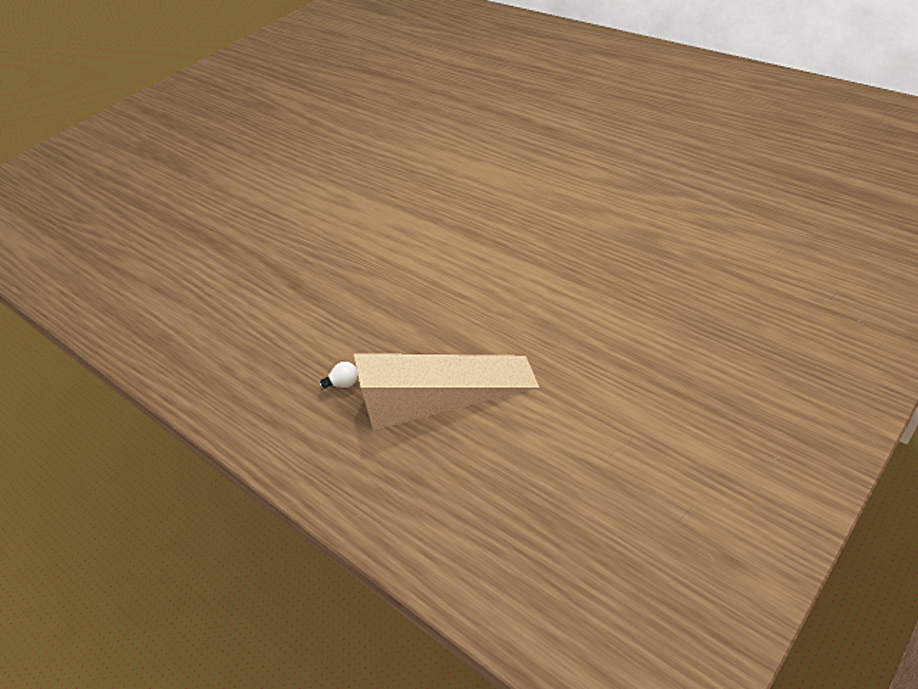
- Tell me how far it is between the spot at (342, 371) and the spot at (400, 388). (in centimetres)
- ~8.8 centimeters
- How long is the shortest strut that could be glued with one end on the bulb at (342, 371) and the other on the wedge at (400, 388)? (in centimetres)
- ~1.6 centimeters
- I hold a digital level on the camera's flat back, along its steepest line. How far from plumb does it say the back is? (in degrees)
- ~45 deg
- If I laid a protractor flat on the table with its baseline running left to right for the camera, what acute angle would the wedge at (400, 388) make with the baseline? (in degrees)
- ~14 deg
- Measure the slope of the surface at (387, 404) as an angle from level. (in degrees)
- ~90 deg
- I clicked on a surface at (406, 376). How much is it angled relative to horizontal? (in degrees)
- ~20 deg
